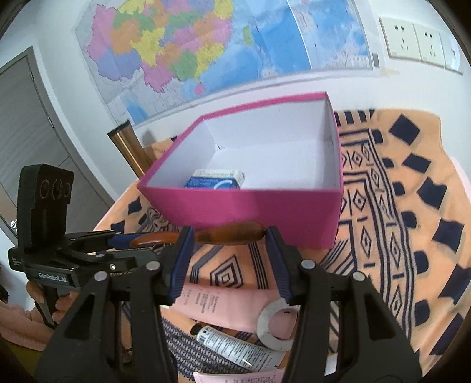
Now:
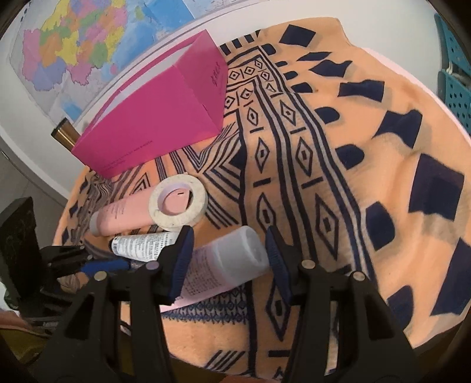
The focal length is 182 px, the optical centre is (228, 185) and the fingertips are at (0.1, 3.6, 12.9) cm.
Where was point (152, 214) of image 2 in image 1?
[261, 334]
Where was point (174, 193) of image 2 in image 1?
[281, 311]
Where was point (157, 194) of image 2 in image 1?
[268, 315]
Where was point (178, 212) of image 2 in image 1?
[285, 338]
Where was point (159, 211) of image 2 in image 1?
[269, 334]
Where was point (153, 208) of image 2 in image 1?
[263, 329]
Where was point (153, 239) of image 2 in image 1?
[253, 353]
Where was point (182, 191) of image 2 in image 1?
[288, 311]
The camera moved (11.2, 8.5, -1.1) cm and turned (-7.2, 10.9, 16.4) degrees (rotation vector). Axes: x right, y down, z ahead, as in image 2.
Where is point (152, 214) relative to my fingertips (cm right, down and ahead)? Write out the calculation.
Match in image 1: (261, 334)
Lens distortion: too large to triangulate
Depth: about 15.9 cm
Right of the camera: about -7.1 cm
Down from the camera: about 2.7 cm
Offset = (right, down, depth) - fingertips = (-7.1, 2.7, 15.9) - (0.1, 3.6, 12.9) = (-7.2, -0.9, 3.0) cm
Between the fingers? no
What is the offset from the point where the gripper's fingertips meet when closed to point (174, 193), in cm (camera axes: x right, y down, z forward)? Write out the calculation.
Match in image 1: (281, 311)
Lens distortion: too large to triangulate
Depth: about 18.4 cm
Right of the camera = (x - centre x) * depth / focal length = (174 - 228) * 18.4 / 182 = -5.5 cm
Down from the camera = (y - centre y) * depth / focal length = (193 - 185) * 18.4 / 182 = 0.8 cm
Offset = (right, down, depth) - fingertips = (-5.5, 0.8, 18.4) - (0.1, 3.6, 12.9) = (-5.6, -2.8, 5.5) cm
Between the fingers? no
